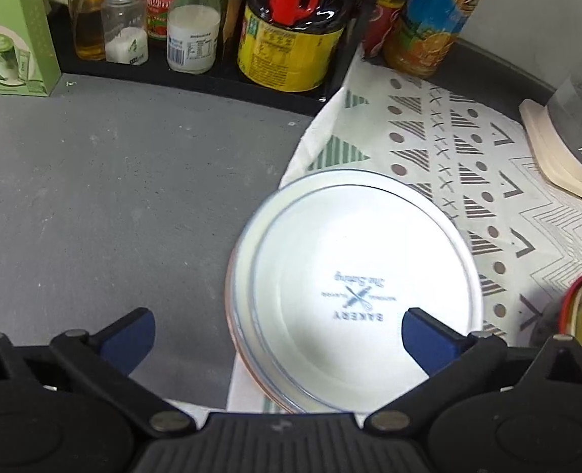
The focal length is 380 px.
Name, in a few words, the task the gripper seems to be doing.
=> Reaching for a plate
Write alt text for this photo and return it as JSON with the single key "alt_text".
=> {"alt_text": "A black gripper with blue-grey pads hovers over a white plate on a kitchen counter, with a patterned cloth underneath and jars behind."}
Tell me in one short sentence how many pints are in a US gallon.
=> There are eight pints in a US gallon.
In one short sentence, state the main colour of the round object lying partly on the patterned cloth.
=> It is white.
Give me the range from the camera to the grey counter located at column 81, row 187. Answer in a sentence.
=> It's 295 millimetres away.
